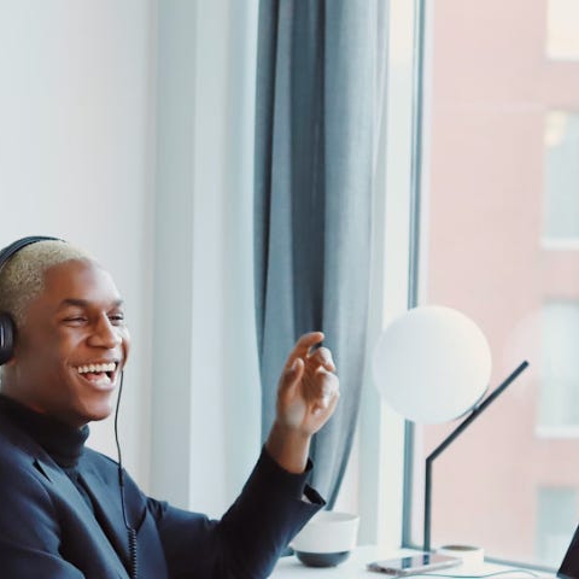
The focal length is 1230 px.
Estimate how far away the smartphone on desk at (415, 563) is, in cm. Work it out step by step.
Edge pixels: (373, 572), (457, 558)
True size ≈ 15.2 cm
Size in pixels = √((457 - 373)² + (572 - 558)²) = 85 px
Depth = focal length · true size / size in pixels = 1230 · 15.2 / 85 = 220.0 cm
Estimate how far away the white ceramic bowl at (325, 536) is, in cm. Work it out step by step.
Edge pixels: (291, 541), (357, 541)
True size ≈ 11.8 cm
Size in pixels = 357 - 291 = 66 px
Depth = focal length · true size / size in pixels = 1230 · 11.8 / 66 = 219.9 cm
